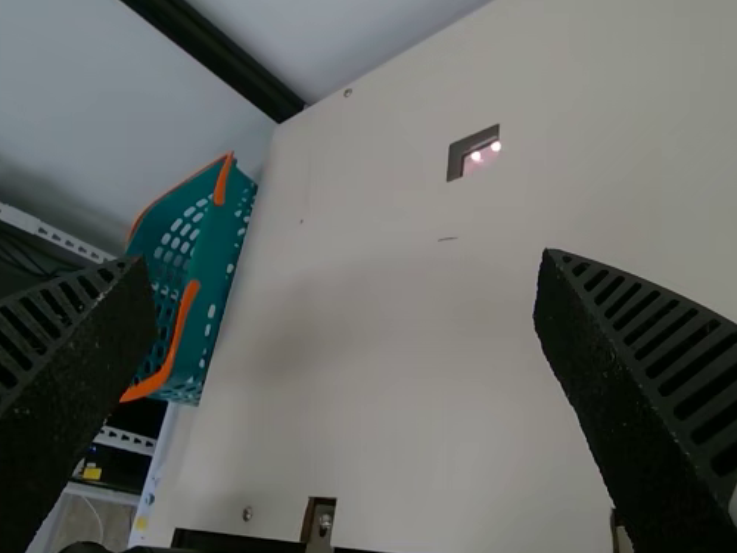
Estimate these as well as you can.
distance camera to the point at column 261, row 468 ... 0.610 m
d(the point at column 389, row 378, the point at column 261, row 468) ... 0.184 m
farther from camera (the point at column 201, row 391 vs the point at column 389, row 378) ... The point at column 201, row 391
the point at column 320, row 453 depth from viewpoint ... 0.559 m
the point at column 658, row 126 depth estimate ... 0.453 m
